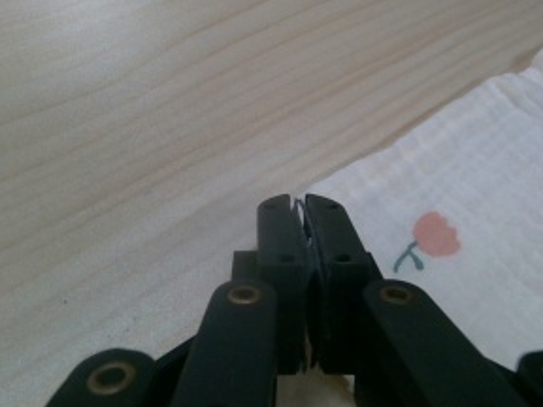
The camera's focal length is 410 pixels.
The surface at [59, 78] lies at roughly 13.1 cm from the camera.
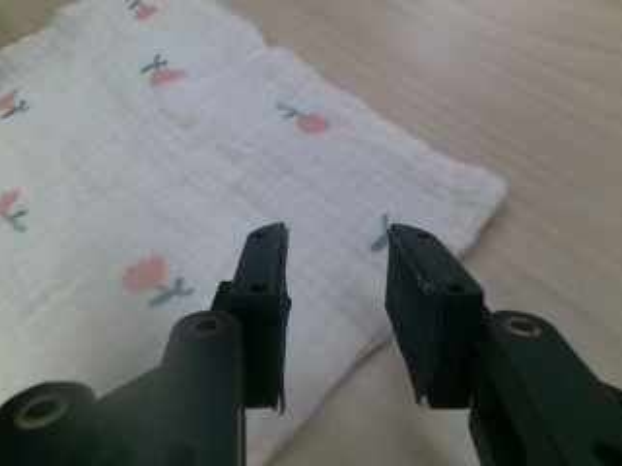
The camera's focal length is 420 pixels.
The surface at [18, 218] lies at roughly 18.3 cm from the camera.
